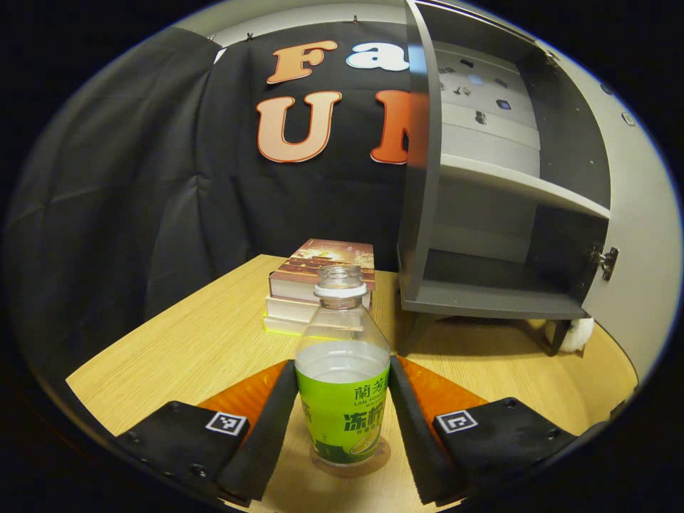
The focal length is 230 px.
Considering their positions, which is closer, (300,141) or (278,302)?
(278,302)

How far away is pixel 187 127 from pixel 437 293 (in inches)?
41.43

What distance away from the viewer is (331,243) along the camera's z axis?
23.63 inches

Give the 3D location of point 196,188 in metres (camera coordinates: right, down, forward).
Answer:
(-0.593, -0.317, 0.753)

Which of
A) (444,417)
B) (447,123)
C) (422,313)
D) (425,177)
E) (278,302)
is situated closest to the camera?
(444,417)

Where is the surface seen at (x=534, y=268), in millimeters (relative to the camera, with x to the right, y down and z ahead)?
(494, 34, 429)

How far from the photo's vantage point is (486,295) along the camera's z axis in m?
0.298

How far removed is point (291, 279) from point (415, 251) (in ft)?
0.677

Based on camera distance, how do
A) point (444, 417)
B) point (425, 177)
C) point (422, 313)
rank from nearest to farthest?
1. point (444, 417)
2. point (425, 177)
3. point (422, 313)

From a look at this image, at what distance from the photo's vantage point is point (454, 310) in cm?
26.9

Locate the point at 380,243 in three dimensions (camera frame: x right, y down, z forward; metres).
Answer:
(0.134, -0.052, 0.776)

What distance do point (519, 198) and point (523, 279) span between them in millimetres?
237

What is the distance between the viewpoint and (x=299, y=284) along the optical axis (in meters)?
0.370

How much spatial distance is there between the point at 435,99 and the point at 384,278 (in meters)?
0.552

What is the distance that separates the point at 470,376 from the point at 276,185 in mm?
855

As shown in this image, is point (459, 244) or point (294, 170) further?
point (294, 170)

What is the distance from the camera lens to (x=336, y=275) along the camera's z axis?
0.441ft

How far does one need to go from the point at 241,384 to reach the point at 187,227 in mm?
873

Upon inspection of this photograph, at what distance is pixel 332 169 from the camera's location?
0.722 m

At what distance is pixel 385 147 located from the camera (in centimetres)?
65.1

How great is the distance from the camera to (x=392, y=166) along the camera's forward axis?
677 mm

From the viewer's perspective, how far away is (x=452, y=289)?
12.37 inches

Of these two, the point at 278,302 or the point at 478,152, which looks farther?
the point at 478,152
